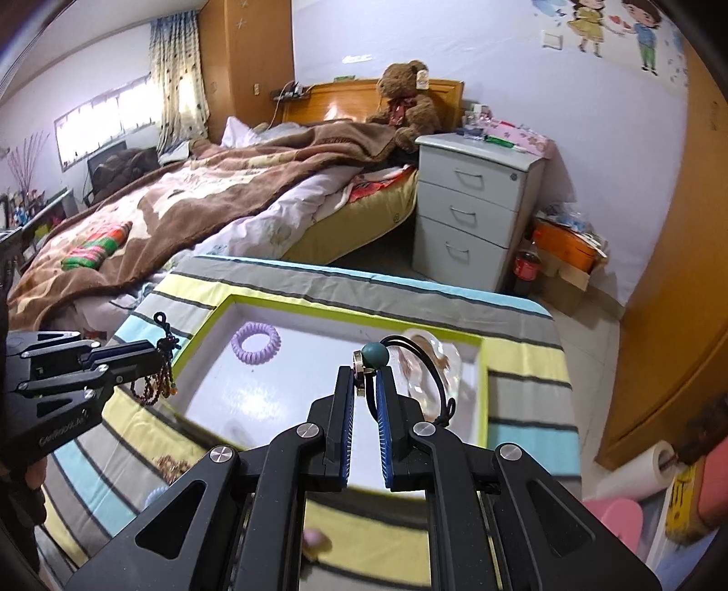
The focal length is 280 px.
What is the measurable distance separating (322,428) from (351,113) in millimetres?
1797

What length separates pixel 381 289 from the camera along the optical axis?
0.34 m

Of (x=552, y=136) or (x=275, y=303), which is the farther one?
(x=552, y=136)

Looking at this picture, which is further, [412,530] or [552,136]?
[552,136]

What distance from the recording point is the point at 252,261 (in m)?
0.40

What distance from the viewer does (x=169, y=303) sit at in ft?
1.10

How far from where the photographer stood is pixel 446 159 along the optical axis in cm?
81.1

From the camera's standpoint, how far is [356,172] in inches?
35.59

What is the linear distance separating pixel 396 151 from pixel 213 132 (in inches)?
78.57

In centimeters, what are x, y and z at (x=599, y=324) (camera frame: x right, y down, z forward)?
(107.3, 8.8, 92.4)

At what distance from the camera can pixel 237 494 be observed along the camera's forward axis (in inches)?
2.37

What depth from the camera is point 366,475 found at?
186 millimetres

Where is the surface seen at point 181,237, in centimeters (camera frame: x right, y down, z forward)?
(-44.4, -16.7, 57.0)

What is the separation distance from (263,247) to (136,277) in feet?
1.04

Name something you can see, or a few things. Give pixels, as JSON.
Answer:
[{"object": "teal-bead black cord necklace", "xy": [376, 355]}, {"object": "purple coil hair tie", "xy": [256, 343]}]

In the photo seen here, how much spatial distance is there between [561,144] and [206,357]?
136.0cm

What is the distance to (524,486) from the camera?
5.1 centimetres

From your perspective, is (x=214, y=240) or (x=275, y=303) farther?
(x=214, y=240)
